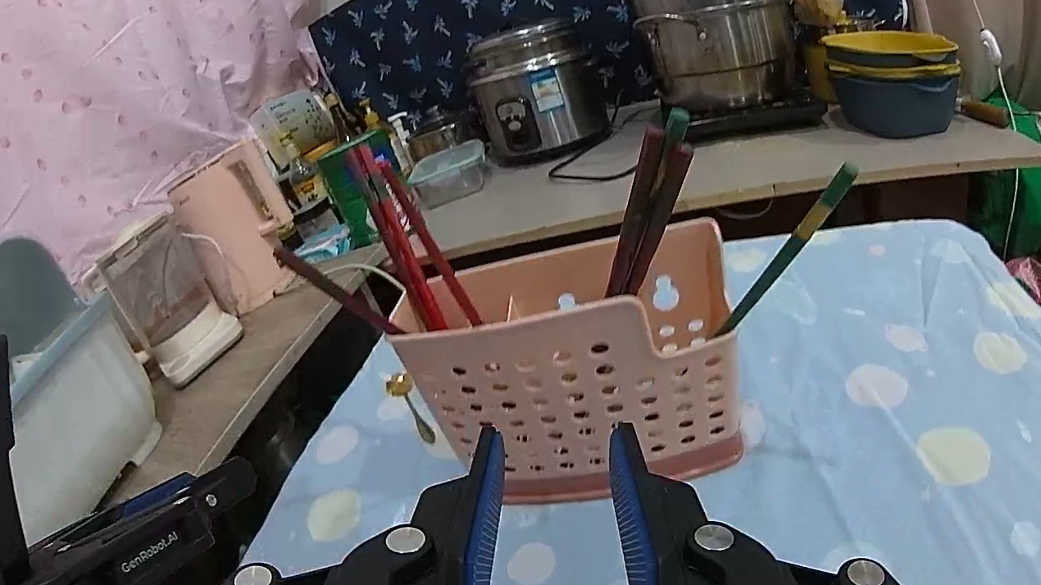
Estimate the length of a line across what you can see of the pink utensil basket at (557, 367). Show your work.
Real size ≈ 17.5 cm
Opposite edges: (428, 405), (735, 339)
Size in pixels = √((735 - 428)² + (405 - 339)²) = 314 px
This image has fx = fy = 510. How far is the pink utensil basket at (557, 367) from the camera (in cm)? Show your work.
Depth = focal length · real size / size in pixels = 510 · 17.5 / 314 = 28.4 cm
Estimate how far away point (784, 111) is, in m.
0.715
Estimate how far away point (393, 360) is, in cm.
52.0
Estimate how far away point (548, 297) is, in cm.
30.8
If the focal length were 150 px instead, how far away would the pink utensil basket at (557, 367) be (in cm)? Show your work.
Depth = focal length · real size / size in pixels = 150 · 17.5 / 314 = 8.4 cm
